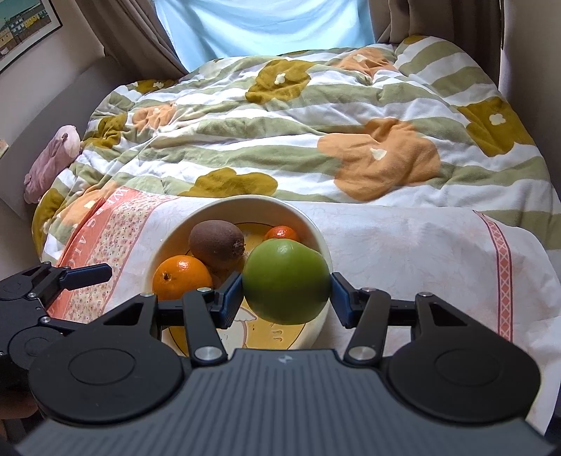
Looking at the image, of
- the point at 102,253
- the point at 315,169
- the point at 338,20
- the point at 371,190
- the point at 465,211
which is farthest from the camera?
the point at 338,20

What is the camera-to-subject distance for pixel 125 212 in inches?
15.26

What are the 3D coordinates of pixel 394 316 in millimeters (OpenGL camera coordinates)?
(42, -38, -86)

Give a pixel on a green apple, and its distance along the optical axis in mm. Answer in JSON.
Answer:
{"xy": [286, 280], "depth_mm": 116}

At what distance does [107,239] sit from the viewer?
364mm

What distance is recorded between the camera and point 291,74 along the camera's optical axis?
2.549 ft

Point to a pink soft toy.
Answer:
[53,158]

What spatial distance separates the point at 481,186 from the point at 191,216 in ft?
1.704

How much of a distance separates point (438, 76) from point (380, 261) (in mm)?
769

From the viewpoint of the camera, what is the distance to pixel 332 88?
2.172ft

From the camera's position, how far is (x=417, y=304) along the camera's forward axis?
0.265 feet

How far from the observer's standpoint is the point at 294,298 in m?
0.116

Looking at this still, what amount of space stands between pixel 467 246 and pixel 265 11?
140.6 centimetres

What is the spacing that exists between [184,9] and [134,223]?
4.712 feet

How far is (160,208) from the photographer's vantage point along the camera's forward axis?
37.0 centimetres

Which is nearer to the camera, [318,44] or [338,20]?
[338,20]

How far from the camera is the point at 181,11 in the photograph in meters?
1.081

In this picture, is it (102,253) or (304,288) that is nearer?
(304,288)

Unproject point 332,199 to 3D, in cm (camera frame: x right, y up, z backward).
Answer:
(9.6, 3.2, -51.1)
